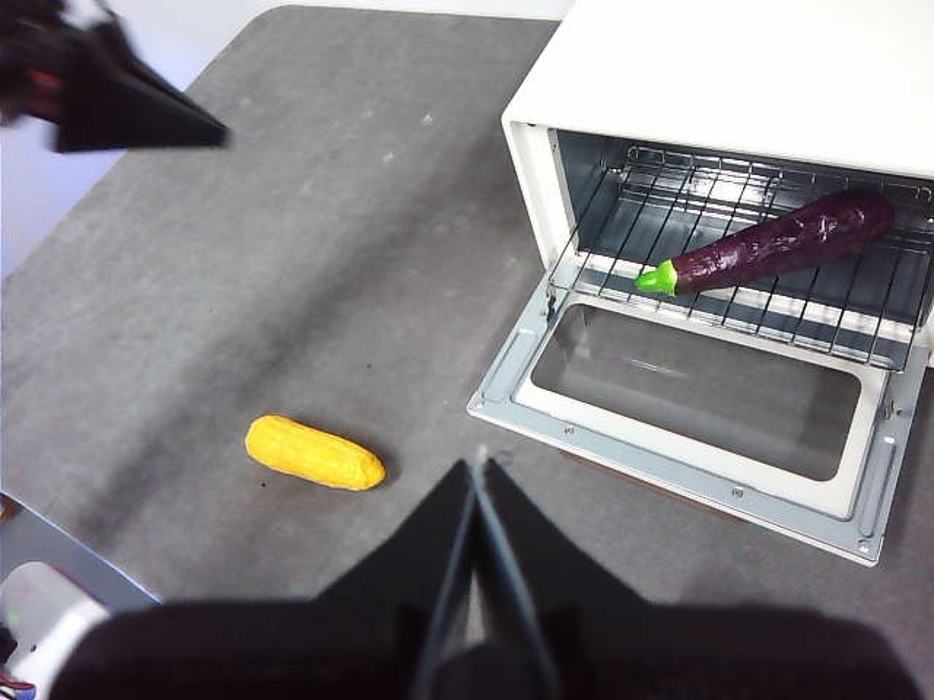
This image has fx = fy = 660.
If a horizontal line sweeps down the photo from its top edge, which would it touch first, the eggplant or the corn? the eggplant
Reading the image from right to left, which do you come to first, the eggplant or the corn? the eggplant
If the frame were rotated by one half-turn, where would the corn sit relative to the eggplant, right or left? right
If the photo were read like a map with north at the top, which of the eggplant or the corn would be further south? the corn
